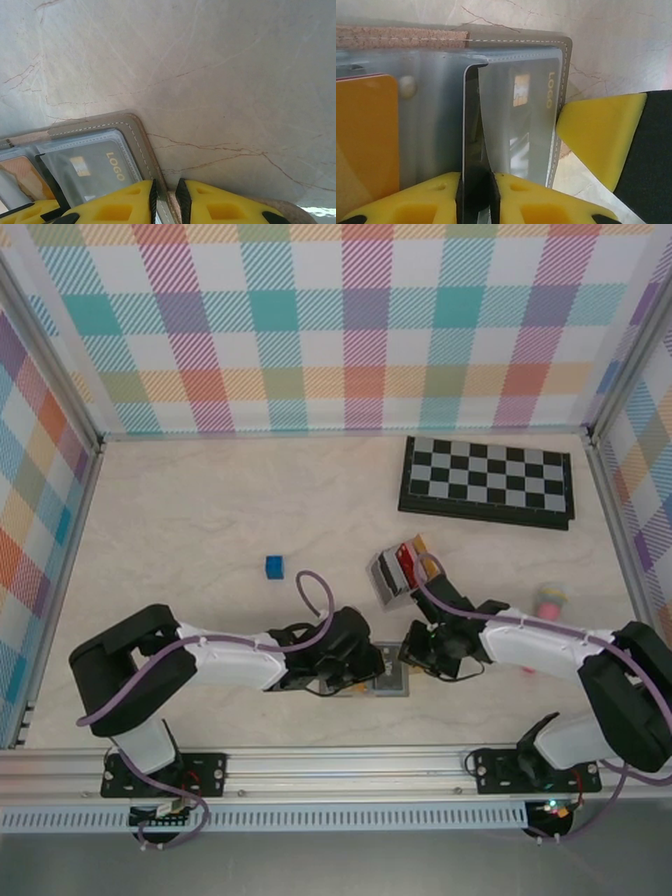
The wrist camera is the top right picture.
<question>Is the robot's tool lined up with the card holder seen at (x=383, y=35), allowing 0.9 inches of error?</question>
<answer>nope</answer>
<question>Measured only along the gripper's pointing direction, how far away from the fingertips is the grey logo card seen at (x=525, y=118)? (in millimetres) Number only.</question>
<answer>18</answer>
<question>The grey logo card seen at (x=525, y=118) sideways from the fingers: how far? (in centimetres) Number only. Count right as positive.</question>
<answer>+2</answer>
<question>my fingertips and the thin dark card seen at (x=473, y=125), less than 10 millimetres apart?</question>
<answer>nope</answer>
